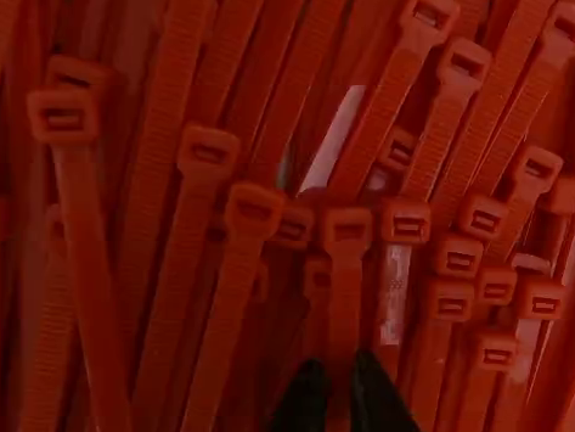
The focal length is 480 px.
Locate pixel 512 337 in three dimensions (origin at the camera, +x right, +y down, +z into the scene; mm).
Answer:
(46, 25, 94)

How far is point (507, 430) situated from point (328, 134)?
74mm

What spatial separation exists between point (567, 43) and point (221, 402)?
9.5 cm

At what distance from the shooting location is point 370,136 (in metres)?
0.085

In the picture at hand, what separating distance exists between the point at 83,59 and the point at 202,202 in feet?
0.098

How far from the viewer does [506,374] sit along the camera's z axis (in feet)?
0.317

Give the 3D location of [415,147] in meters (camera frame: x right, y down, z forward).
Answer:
(0.024, -0.013, 0.088)

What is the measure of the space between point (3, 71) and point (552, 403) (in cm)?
12.1

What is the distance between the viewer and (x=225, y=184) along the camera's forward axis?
0.280ft

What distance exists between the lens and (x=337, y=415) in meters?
0.093

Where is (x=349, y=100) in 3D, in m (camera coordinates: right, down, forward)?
(0.011, -0.021, 0.085)

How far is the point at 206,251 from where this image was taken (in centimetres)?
8.7

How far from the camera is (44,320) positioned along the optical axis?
3.38 inches

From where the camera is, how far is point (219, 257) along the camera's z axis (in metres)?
0.087

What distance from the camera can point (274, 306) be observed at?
0.299 ft

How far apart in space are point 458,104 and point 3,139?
78mm

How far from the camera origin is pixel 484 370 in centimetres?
9.6
